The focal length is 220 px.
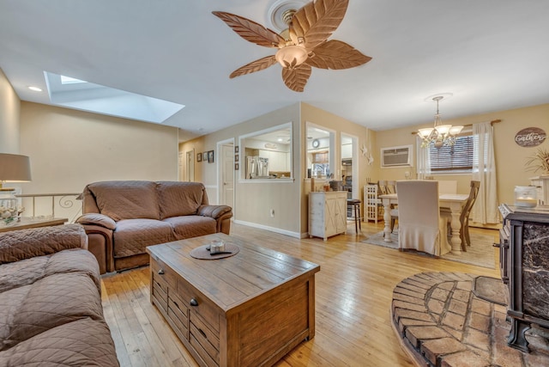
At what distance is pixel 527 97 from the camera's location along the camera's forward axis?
3.56m

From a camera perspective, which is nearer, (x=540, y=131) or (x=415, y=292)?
(x=415, y=292)

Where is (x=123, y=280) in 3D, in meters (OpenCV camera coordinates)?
(-1.56, 1.00, 2.24)

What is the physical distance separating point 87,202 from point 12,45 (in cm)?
177

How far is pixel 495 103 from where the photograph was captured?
384cm

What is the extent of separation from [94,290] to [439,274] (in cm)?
273

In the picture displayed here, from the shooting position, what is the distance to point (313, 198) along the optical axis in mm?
3836

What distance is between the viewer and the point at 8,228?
1.76 m

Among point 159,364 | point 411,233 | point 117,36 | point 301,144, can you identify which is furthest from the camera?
point 301,144

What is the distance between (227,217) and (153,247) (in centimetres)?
148

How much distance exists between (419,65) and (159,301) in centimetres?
364

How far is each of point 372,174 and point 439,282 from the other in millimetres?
4369

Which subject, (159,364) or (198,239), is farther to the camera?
(198,239)

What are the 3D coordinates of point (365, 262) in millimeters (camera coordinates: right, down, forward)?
(1134, 980, 2688)

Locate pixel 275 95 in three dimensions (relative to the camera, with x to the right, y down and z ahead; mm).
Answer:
(21, -1426, 3529)

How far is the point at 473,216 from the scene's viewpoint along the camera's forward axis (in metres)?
4.52

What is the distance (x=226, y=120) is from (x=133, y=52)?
2.72 metres

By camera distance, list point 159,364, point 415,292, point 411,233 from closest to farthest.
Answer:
point 159,364, point 415,292, point 411,233

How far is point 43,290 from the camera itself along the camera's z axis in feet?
3.28

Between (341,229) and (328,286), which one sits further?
(341,229)

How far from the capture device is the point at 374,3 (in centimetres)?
169

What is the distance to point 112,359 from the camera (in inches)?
27.8

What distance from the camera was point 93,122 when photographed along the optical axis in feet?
14.5
